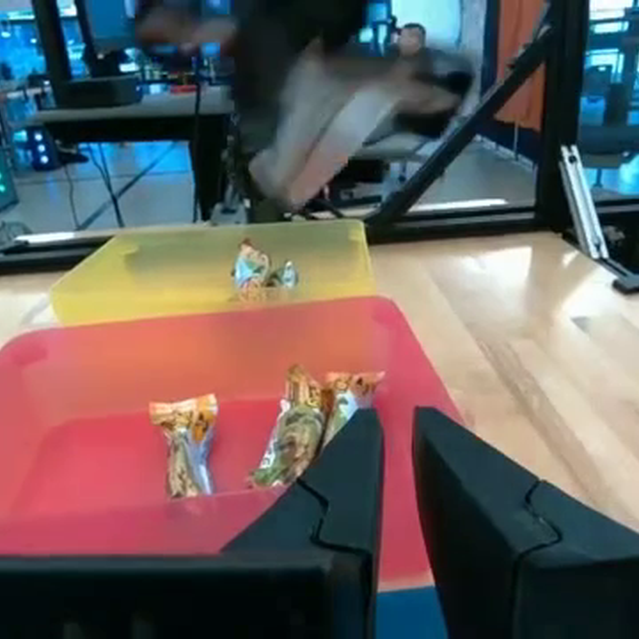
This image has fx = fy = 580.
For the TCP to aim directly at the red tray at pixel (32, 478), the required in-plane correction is 195 mm left and 149 mm down.
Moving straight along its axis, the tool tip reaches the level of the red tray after 195 mm.
